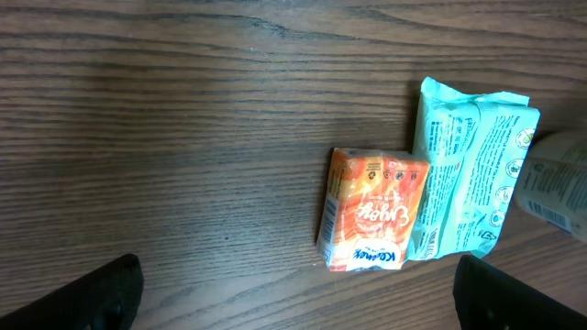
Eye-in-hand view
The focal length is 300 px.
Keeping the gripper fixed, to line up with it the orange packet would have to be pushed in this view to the left.
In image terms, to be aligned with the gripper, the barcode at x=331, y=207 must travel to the left.
